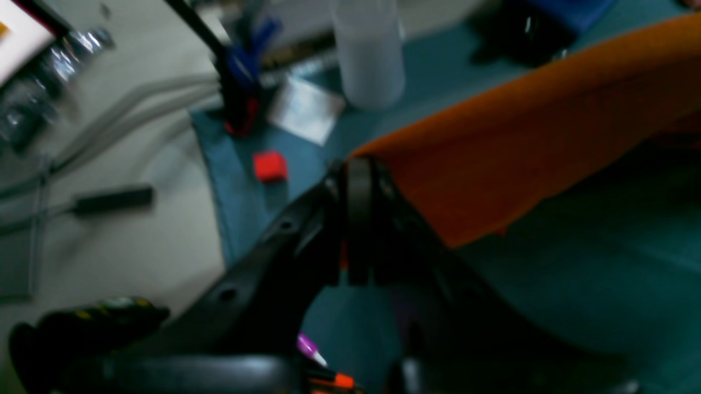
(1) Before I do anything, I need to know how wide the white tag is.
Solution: 90 mm.
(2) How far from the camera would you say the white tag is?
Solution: 389 mm.
